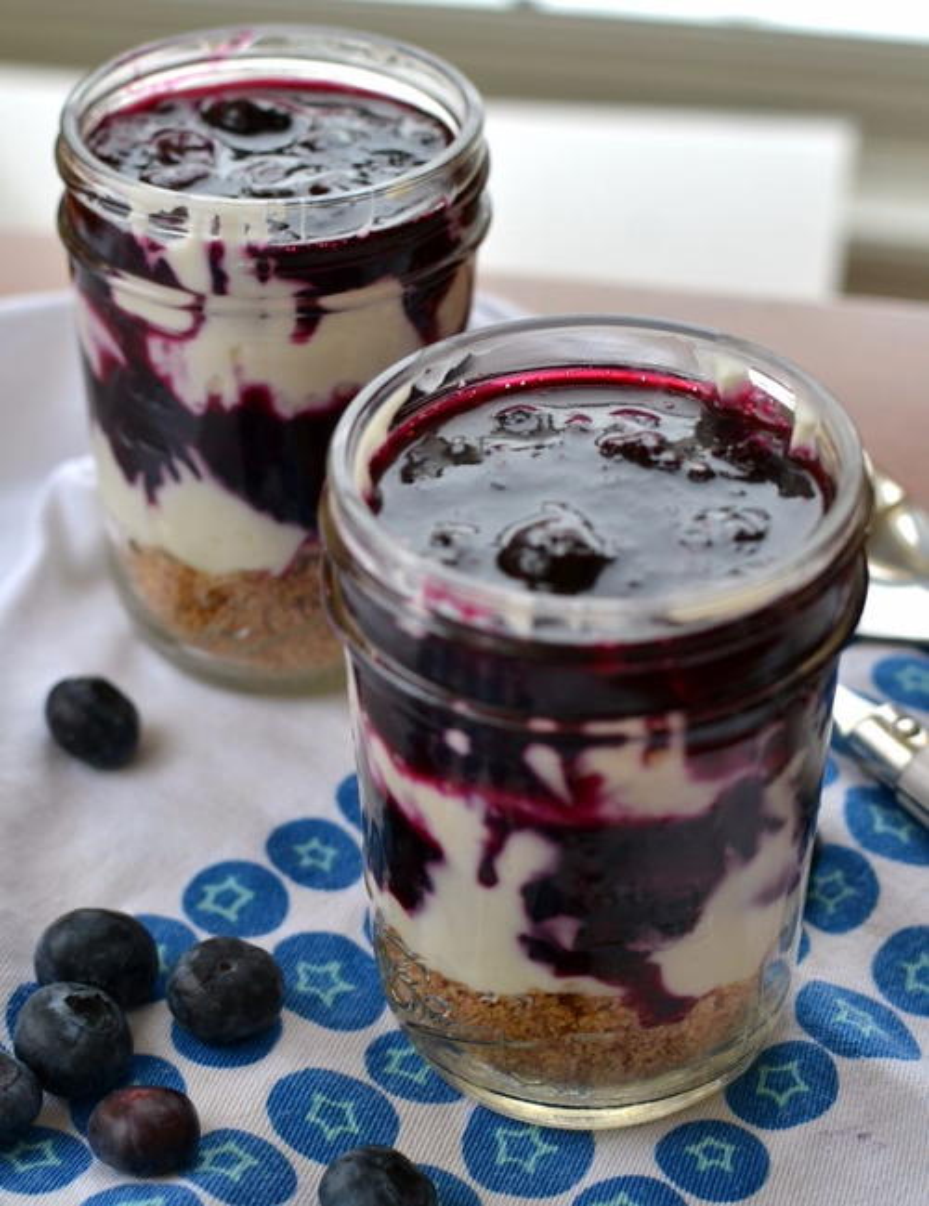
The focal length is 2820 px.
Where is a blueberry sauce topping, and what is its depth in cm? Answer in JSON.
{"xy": [599, 485], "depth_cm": 37.3}
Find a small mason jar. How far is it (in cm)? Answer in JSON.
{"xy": [589, 703], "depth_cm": 34.7}
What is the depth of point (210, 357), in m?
0.449
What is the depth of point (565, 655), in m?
0.344
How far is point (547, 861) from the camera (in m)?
0.365
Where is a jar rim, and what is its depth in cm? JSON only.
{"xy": [580, 608], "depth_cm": 34.1}
